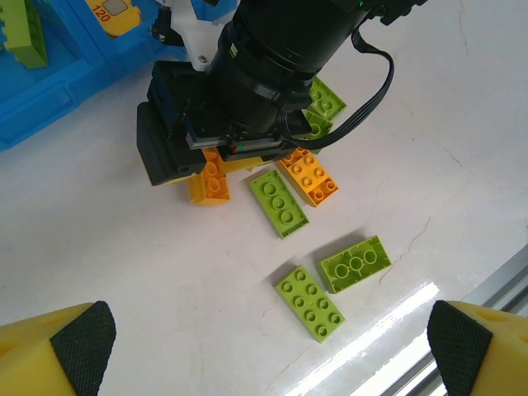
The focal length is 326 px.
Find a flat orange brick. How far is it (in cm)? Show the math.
Position in the image: (307, 175)
Opposite edges: (293, 187), (321, 164)
Span in the image = sqrt((321 - 293)^2 + (187 - 164)^2) = 36 px
True span: about 3.6 cm
Depth = focal length * true span / span in the image = 326 * 3.6 / 36 = 32.6 cm
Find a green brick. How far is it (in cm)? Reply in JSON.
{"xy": [280, 202], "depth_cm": 31.8}
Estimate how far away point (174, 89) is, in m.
0.196
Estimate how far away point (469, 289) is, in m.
0.335
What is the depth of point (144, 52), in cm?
30.6
